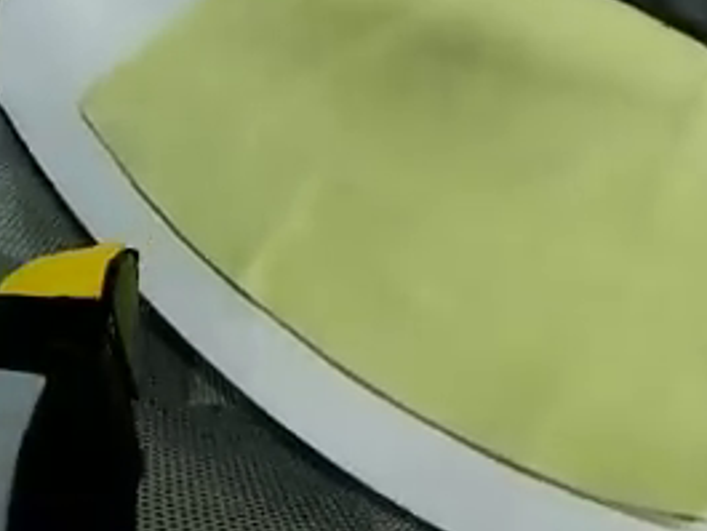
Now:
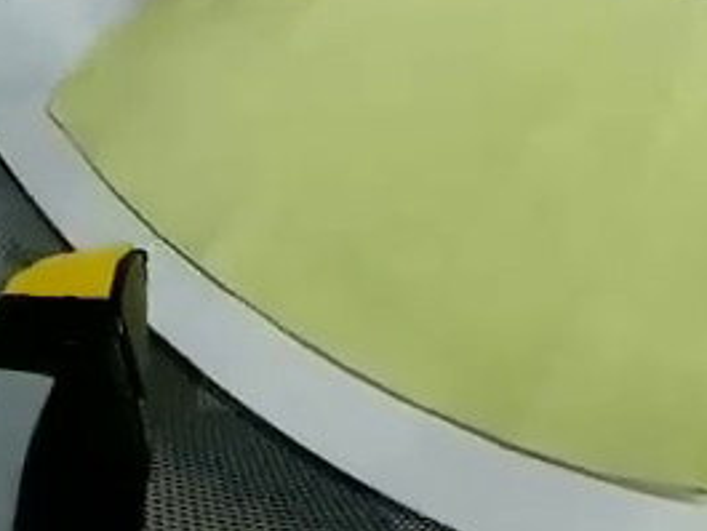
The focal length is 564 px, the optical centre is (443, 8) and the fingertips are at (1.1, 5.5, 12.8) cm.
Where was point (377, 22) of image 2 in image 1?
[412, 59]
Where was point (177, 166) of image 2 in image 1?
[212, 181]
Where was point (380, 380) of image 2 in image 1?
[401, 400]
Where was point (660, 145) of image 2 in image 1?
[668, 201]
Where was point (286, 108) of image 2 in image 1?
[321, 134]
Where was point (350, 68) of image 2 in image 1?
[384, 101]
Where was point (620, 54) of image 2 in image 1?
[638, 112]
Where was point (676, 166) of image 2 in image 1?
[681, 223]
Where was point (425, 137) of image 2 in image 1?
[452, 175]
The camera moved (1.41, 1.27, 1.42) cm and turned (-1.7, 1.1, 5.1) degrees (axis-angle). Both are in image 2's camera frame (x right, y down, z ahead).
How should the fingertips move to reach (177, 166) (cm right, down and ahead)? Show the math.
Same point in image 1: (212, 181)
Lens distortion: too large to triangulate
Depth ≈ 23.2 cm
Right of the camera ≈ -12.3 cm
Down from the camera ≈ 7.3 cm
Offset = (right, down, depth) - fingertips = (-12.3, 7.3, 23.2) - (1.1, 5.5, 12.8) = (-13.4, 1.8, 10.4) cm
Between the fingers? no
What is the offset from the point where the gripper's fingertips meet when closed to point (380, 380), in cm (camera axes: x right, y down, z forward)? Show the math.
Same point in image 1: (401, 400)
Lens distortion: too large to triangulate
Depth ≈ 15.6 cm
Right of the camera ≈ -2.1 cm
Down from the camera ≈ 12.3 cm
Offset = (right, down, depth) - fingertips = (-2.1, 12.3, 15.6) - (1.1, 5.5, 12.8) = (-3.2, 6.8, 2.8) cm
Between the fingers? no
